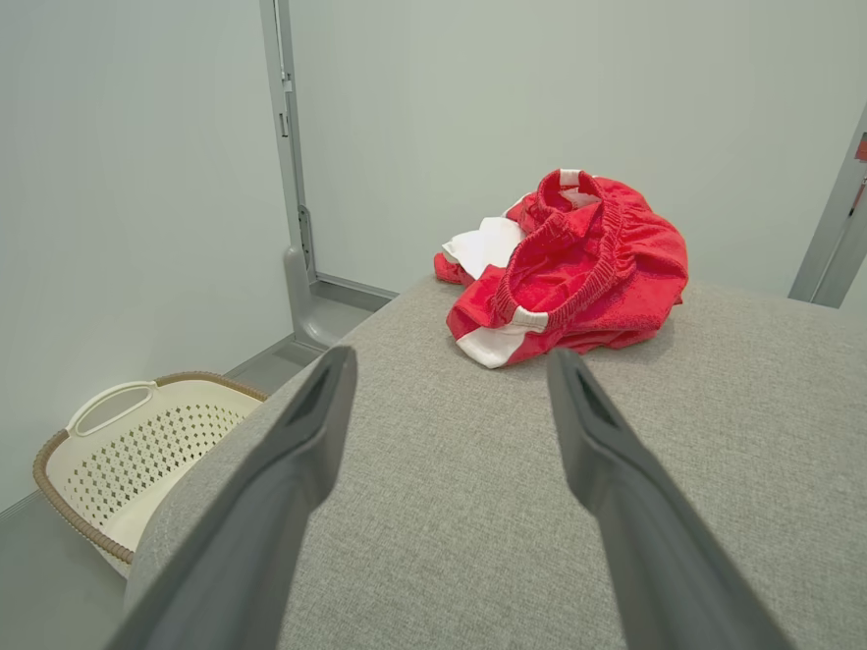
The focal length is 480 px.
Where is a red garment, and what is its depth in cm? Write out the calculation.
Position in the image: (582, 293)
Opposite edges: (513, 251), (655, 332)
Apparent span = sqrt((655 - 513)**2 + (332 - 251)**2) = 163 px
Actual span ~ 11.4 cm
Depth = focal length * actual span / apparent span = 480 * 11.4 / 163 = 33.6 cm
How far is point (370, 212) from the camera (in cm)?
103.3
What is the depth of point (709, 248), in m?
0.764
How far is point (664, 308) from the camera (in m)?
0.331
